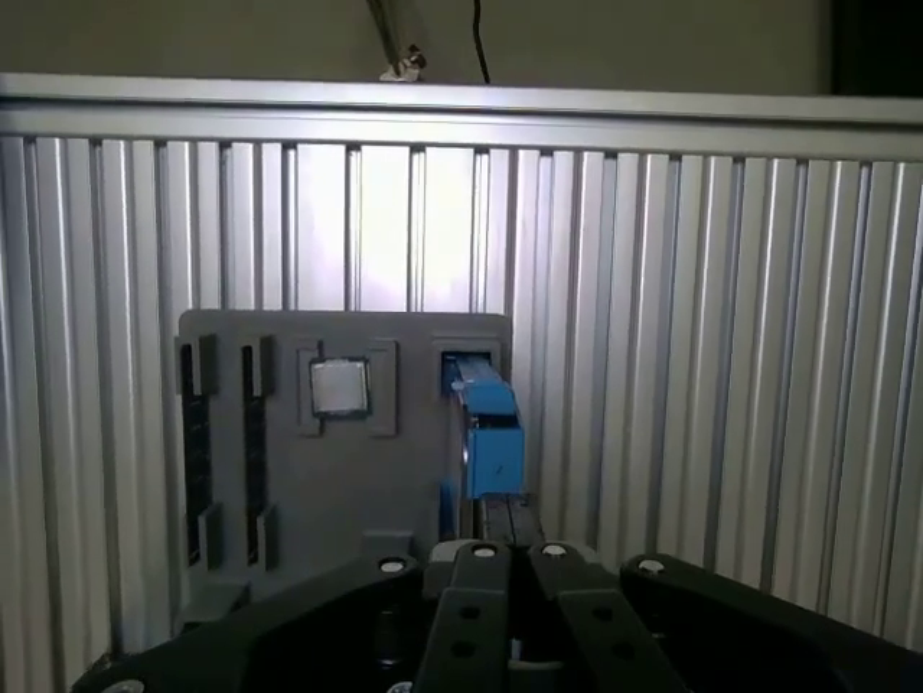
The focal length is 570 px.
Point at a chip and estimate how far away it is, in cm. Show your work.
Pixel: (342, 387)
Edges: (338, 358), (340, 416)
Apparent size = √((340 − 338)² + (416 − 358)²) = 58 px
Real size ≈ 3.6 cm
Distance from the camera = focal length × real size ÷ apparent size = 570 × 3.6 ÷ 58 = 35.4 cm
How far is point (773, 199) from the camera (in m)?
0.35
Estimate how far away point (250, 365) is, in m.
0.34
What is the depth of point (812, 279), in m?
0.36
